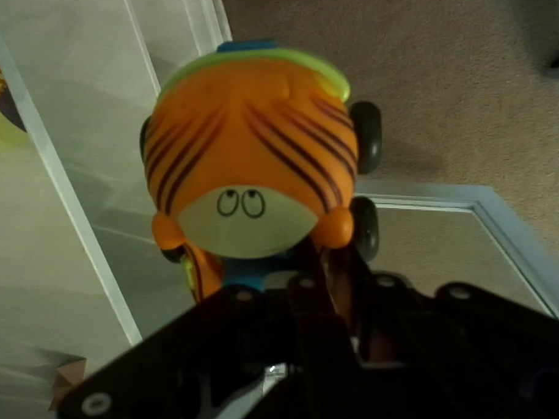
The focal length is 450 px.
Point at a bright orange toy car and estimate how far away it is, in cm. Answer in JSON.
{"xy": [257, 147], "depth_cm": 14.0}
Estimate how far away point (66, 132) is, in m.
0.63
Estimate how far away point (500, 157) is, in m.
0.96
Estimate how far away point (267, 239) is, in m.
0.14
